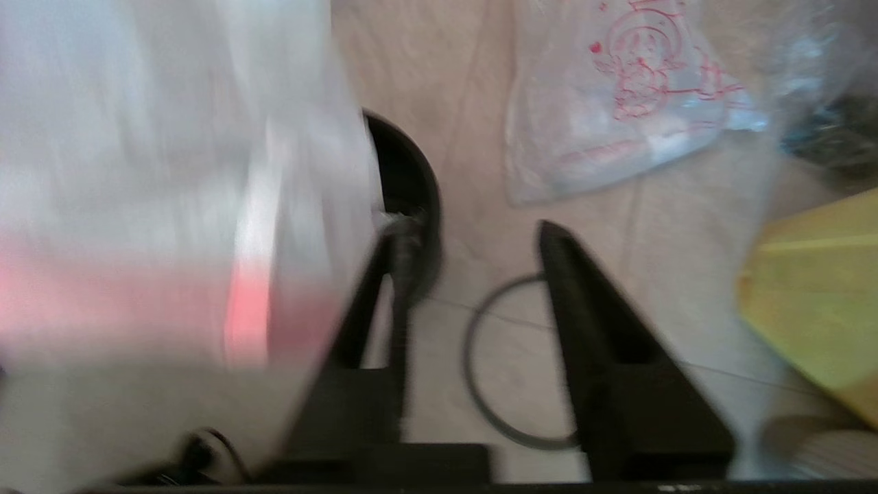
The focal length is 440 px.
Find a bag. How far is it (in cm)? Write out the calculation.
Pixel: (626, 98)
Edges: (509, 101), (751, 101)
Size in the image = 751 − 509 = 242 px
Physical size ≈ 32.1 cm
Distance from the camera = focal length × physical size / size in the image = 440 × 32.1 / 242 = 58.4 cm
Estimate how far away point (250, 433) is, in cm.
69.0
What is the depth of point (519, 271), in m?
0.665
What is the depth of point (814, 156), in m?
0.599
